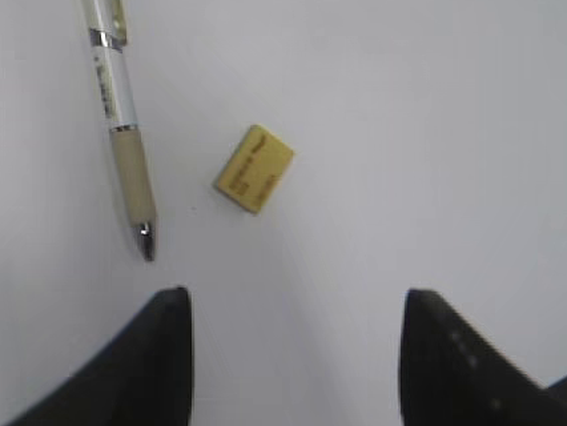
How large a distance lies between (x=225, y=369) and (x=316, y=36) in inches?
5.90

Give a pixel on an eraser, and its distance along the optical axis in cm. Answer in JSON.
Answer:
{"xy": [253, 167], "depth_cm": 27.1}

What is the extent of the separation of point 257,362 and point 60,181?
11.1 centimetres

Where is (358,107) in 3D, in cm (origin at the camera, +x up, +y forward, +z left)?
(4.9, 29.7, -3.5)

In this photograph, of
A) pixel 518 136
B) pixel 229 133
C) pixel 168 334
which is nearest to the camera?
pixel 168 334

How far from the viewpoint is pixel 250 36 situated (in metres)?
0.280

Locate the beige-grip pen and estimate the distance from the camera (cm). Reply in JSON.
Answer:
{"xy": [112, 85], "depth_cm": 25.4}

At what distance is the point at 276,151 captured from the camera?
0.273 meters

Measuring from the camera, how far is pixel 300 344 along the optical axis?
0.291 meters

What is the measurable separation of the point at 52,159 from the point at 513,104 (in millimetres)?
218

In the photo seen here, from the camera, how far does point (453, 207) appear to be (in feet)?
1.032

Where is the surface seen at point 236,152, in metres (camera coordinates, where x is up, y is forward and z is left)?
(0.025, 0.274, 0.020)

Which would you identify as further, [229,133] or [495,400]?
[229,133]

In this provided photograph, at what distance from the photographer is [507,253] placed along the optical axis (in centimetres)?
32.5

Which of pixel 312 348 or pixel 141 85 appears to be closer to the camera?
pixel 141 85

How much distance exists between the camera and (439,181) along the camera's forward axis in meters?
0.312

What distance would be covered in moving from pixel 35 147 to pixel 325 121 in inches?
4.82

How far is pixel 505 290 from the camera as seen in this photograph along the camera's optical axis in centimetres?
32.5

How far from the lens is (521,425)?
0.078 meters
